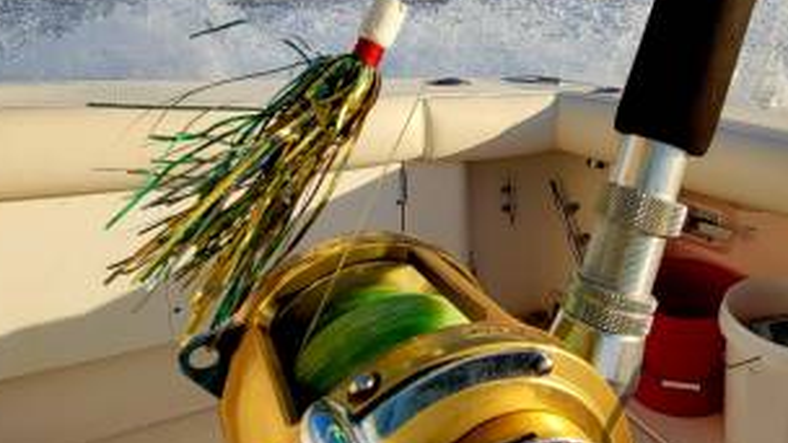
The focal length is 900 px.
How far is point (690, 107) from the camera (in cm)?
50.4
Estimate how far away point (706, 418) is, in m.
1.613
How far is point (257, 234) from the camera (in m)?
0.498
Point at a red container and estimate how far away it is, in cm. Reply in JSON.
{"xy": [688, 332], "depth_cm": 156.7}
